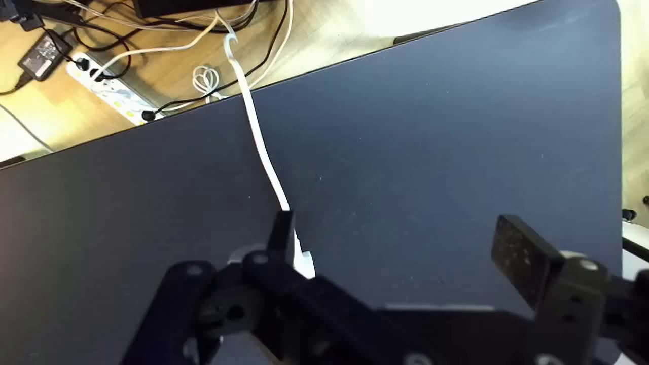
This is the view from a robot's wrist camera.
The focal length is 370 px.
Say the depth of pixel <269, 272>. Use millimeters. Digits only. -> 109
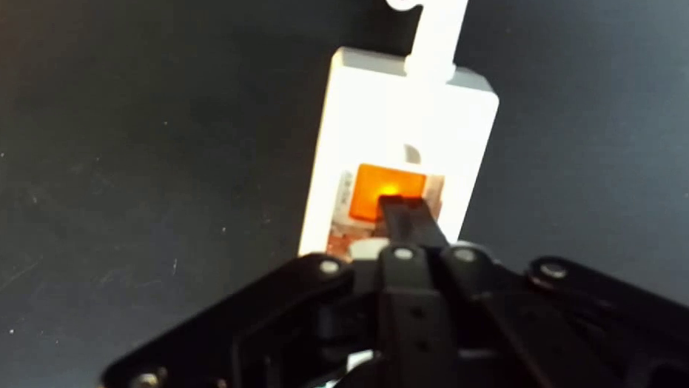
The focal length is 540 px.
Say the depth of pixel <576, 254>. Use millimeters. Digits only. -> 223
